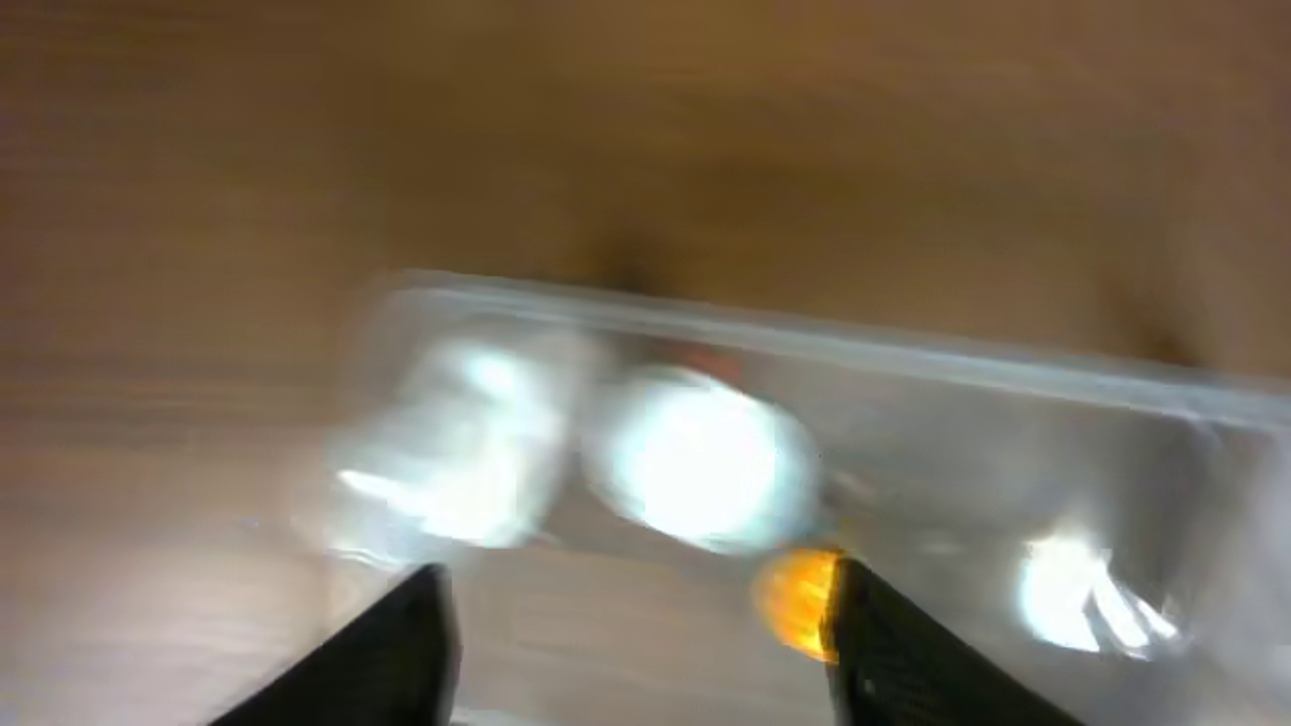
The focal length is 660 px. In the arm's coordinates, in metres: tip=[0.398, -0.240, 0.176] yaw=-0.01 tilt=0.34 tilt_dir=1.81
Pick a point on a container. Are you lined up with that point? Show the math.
Container: at (969, 368)
Going straight down, the gripper lands at: (683, 387)
Gap right in the picture ≈ 0.116 m
Gap up in the picture ≈ 0.010 m
Picture right, in the arm's axes = (cos(yaw), sin(yaw)) = (cos(-0.01), sin(-0.01)) = (1.000, -0.010)
Picture up, in the arm's axes = (-sin(yaw), cos(yaw)) = (0.010, 1.000)
Move = gap right * picture right + gap up * picture up = 0.116 * (1.000, -0.010) + 0.010 * (0.010, 1.000) = (0.116, 0.009) m
Target = tip + move = (0.398, -0.240) + (0.116, 0.009) = (0.514, -0.231) m
Distance to move = sqrt(0.116^2 + 0.009^2) = 0.116 m
Lined up (within 0.02 m)? 0.116 >= 0.02, so no
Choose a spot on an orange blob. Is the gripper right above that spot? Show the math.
Orange blob: at (795, 601)
Going straight down, the gripper lands at: (683, 387)
Gap right in the picture ≈ 0.051 m
Gap up in the picture ≈ -0.093 m
Picture right, in the arm's axes = (cos(yaw), sin(yaw)) = (cos(-0.01), sin(-0.01)) = (1.000, -0.010)
Picture up, in the arm's axes = (-sin(yaw), cos(yaw)) = (0.010, 1.000)
Move = gap right * picture right + gap up * picture up = 0.051 * (1.000, -0.010) + (-0.093) * (0.010, 1.000) = (0.050, -0.094) m
Target = tip + move = (0.398, -0.240) + (0.050, -0.094) = (0.448, -0.334) m
Distance to move = sqrt(0.050^2 + (-0.094)^2) = 0.106 m
Lined up (within 0.02 m)? 0.106 >= 0.02, so no
